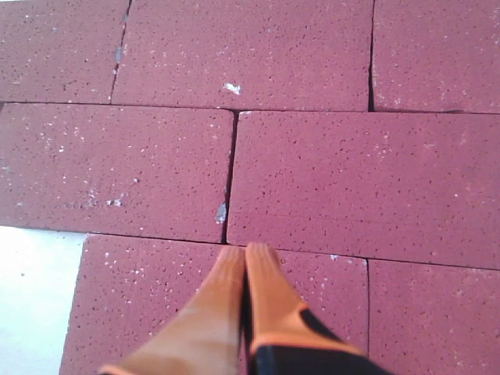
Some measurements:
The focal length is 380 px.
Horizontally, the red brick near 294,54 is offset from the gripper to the right.
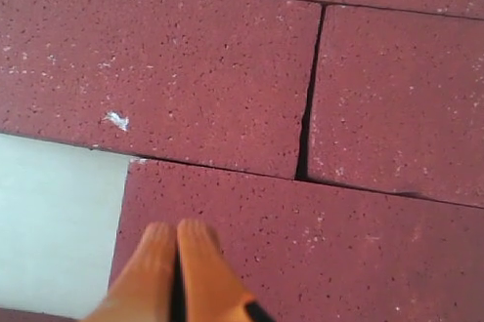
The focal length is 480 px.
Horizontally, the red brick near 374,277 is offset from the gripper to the right.
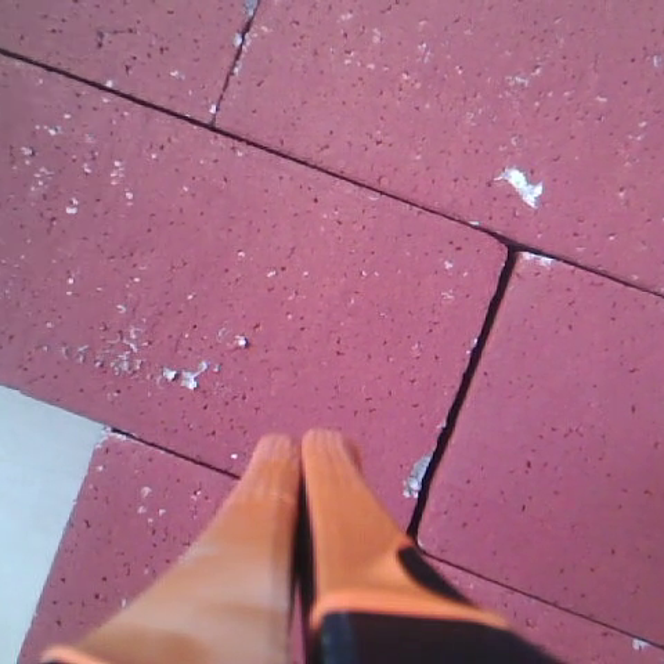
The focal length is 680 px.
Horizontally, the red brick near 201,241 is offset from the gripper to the left.
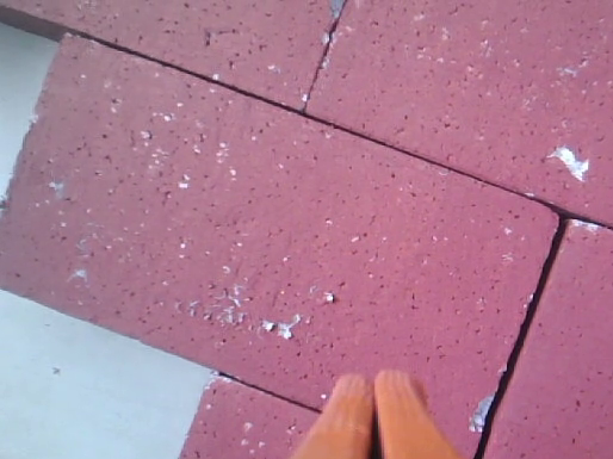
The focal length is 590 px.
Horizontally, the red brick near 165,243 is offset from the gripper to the left.
